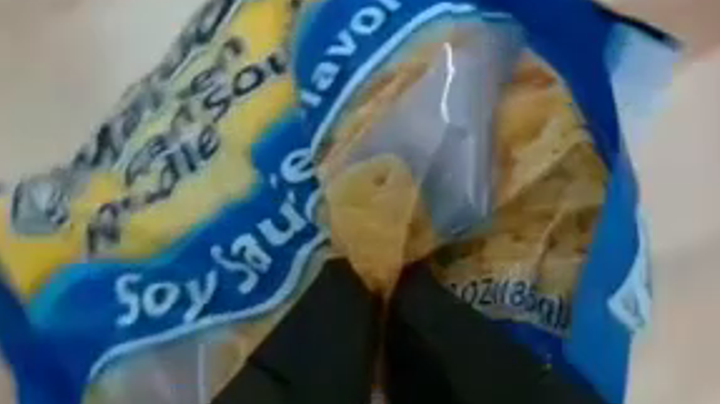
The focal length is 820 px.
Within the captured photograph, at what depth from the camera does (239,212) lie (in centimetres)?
12.2

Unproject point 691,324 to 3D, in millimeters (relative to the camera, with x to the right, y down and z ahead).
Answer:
(94, 35, 240)

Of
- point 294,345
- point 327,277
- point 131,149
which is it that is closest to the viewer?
point 294,345

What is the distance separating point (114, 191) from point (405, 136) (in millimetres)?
56

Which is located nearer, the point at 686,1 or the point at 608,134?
the point at 608,134

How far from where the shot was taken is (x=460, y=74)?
113 millimetres

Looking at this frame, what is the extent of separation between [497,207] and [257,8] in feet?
0.176

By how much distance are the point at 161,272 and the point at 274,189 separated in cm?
2.3

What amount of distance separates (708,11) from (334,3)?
172 mm

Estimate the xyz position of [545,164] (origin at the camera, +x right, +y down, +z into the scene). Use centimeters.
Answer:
(2.5, -0.5, 11.3)

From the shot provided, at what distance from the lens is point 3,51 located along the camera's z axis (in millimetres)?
204

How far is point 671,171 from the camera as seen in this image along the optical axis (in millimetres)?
245

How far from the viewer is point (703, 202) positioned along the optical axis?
0.246 m

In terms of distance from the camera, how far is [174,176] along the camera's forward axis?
13.0 centimetres

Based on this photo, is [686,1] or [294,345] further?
[686,1]

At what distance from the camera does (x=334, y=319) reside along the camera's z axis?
0.087 meters

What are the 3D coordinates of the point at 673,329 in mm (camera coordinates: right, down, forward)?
(88, 36, 238)

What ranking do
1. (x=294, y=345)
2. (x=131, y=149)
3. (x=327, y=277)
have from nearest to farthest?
(x=294, y=345), (x=327, y=277), (x=131, y=149)

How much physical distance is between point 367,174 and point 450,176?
0.44 inches

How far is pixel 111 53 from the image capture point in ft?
0.690

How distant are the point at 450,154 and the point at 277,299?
0.104 feet

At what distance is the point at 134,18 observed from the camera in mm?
213

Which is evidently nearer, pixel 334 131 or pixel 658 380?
pixel 334 131
